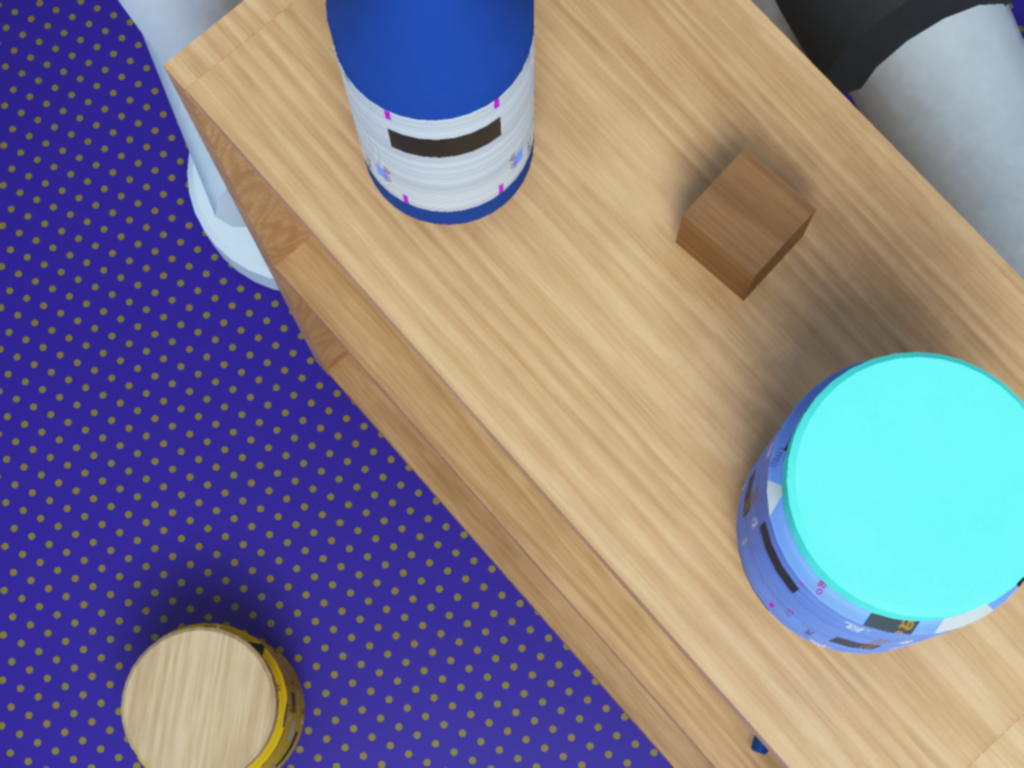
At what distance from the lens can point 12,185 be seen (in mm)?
1107

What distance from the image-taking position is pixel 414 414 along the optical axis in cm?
83.2

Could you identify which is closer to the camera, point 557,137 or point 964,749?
point 964,749

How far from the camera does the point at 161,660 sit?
942mm

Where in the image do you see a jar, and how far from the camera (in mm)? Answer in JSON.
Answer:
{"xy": [212, 701], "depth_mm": 937}

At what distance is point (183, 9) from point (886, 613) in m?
0.41

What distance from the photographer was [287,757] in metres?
1.02

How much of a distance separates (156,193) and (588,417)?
0.57 metres

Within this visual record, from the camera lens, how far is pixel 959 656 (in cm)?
58.4

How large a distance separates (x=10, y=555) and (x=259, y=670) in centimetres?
20.7

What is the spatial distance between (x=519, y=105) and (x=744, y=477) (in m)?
0.15

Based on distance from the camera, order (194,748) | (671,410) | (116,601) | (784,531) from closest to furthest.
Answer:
(784,531)
(671,410)
(194,748)
(116,601)

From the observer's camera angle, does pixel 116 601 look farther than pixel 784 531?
Yes

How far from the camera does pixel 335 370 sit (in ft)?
3.50

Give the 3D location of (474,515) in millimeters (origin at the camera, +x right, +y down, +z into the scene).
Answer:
(-22, 77, 1047)

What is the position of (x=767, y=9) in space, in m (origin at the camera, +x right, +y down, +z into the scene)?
(0.119, -0.175, 0.834)

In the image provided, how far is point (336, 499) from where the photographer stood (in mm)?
1062

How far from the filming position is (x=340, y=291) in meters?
0.84
